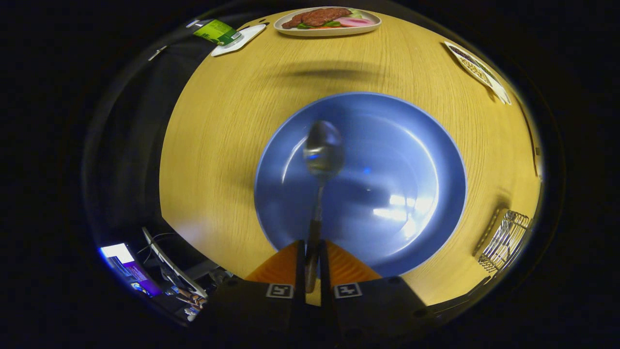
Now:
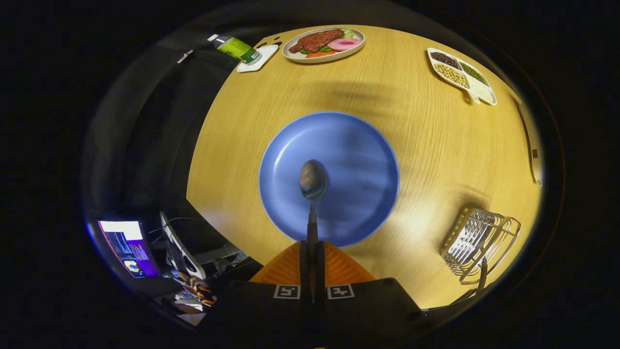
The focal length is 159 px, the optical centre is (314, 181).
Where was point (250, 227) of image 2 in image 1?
[250, 257]
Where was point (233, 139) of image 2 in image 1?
[206, 139]
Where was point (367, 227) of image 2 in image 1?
[418, 249]
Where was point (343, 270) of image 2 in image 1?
on the gripper
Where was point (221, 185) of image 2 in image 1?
[198, 203]
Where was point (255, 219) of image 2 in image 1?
[255, 248]
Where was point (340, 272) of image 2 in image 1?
on the gripper
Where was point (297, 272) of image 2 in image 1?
on the gripper
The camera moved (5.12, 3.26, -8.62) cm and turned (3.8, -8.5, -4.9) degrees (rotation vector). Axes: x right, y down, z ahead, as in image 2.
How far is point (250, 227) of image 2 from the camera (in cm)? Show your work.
In image 1: (250, 257)
Lens distortion: too large to triangulate
Depth by eye ≈ 29.7 cm
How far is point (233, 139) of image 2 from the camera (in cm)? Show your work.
In image 1: (206, 139)
Lens distortion: too large to triangulate
Depth by eye ≈ 32.2 cm
